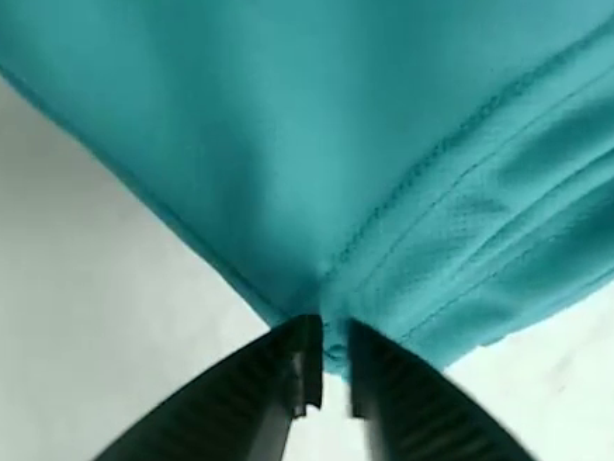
- Need depth of pixel x=309, y=350 from the camera.
A: 25 cm B: 53 cm C: 12 cm
- C: 12 cm
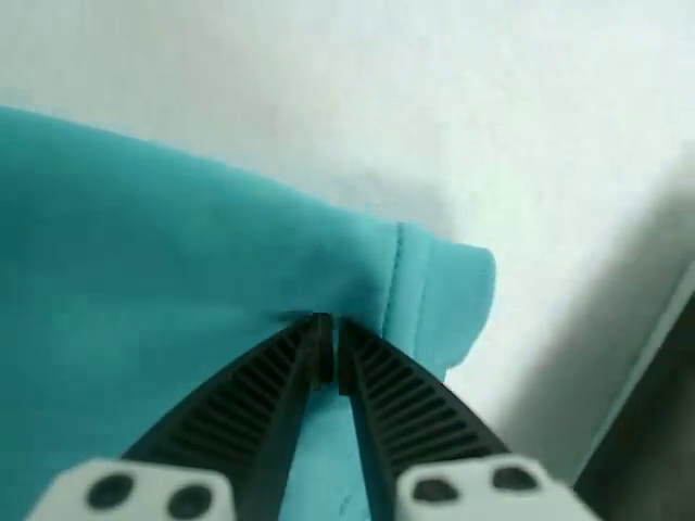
- Need depth of pixel x=182, y=257 from the camera.
A: 13 cm B: 7 cm C: 27 cm D: 52 cm
- A: 13 cm
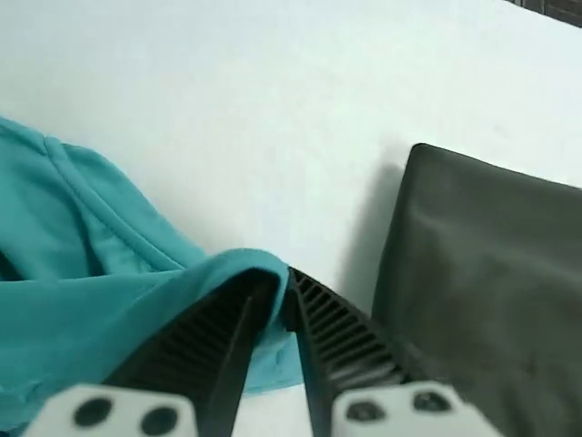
- Need depth of pixel x=1, y=182 from the camera.
A: 76 cm B: 39 cm C: 20 cm D: 149 cm
- C: 20 cm
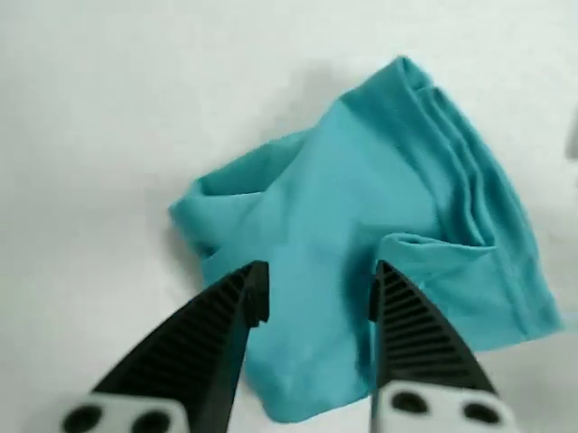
- Need depth of the crumpled teal shirt @ x=361, y=207 from the camera.
A: 33 cm B: 51 cm C: 21 cm D: 14 cm
- C: 21 cm
